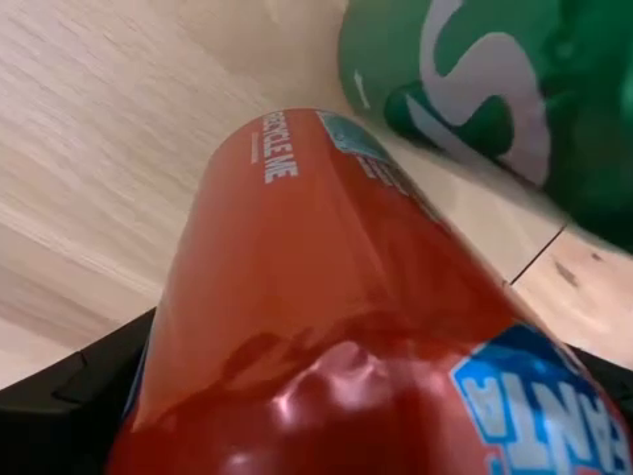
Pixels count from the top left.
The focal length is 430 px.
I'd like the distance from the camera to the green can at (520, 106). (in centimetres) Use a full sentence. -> The green can at (520, 106) has a depth from the camera of 6.1 cm.
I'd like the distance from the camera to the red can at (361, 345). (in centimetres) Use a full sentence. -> The red can at (361, 345) has a depth from the camera of 5.0 cm.
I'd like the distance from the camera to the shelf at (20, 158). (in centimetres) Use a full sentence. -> The shelf at (20, 158) has a depth from the camera of 13.9 cm.
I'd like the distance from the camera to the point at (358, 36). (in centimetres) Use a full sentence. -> The point at (358, 36) has a depth from the camera of 12.1 cm.
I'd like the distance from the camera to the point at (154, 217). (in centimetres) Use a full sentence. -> The point at (154, 217) has a depth from the camera of 15.7 cm.
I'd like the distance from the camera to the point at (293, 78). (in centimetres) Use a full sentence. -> The point at (293, 78) has a depth from the camera of 14.8 cm.
